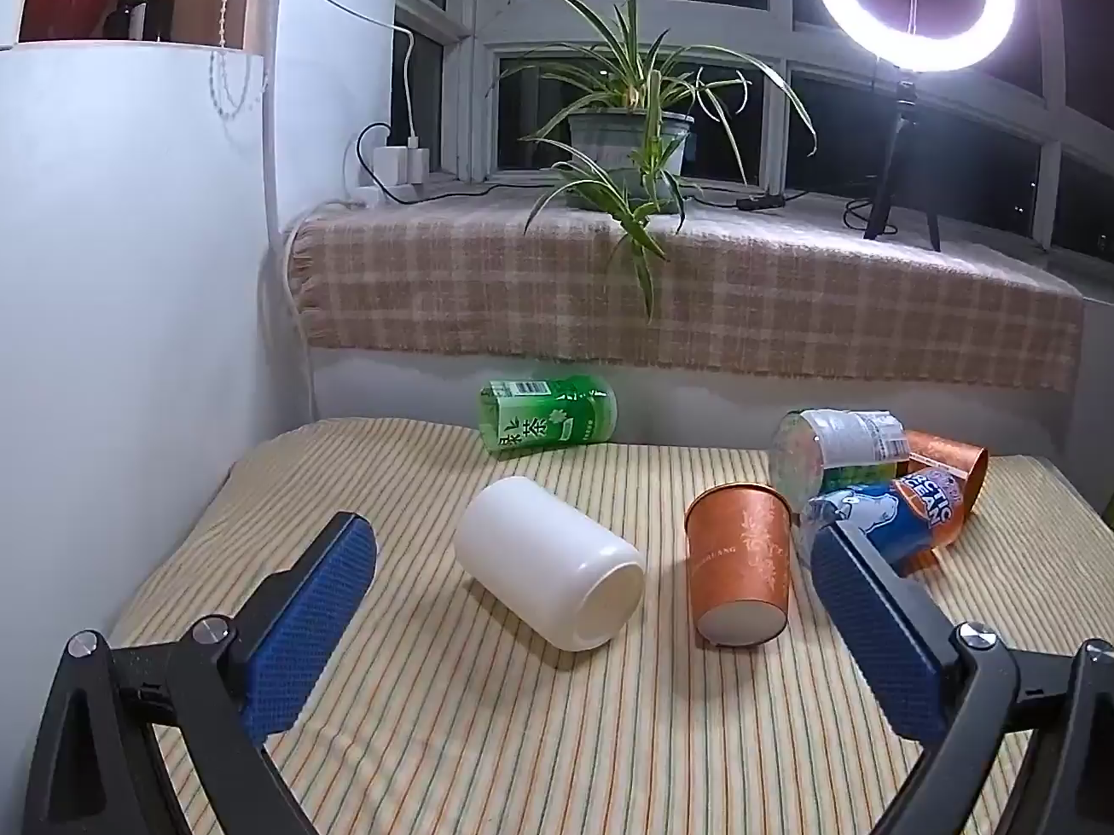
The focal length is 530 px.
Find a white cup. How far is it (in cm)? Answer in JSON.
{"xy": [549, 573], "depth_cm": 25.4}
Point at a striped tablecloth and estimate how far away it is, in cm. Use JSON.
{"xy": [586, 755], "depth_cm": 20.9}
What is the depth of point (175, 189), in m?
0.33
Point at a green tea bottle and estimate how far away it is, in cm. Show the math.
Location: (549, 418)
Edge pixels: (545, 379), (550, 449)
Size in pixels = √((550 − 545)² + (449 − 379)²) = 70 px
Physical size ≈ 6.3 cm
Distance = focal length × physical size ÷ size in pixels = 530 × 6.3 ÷ 70 = 47.7 cm
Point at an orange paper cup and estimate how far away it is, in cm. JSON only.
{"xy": [741, 569], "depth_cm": 26.7}
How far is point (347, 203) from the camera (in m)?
0.58
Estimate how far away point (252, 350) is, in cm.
47.2
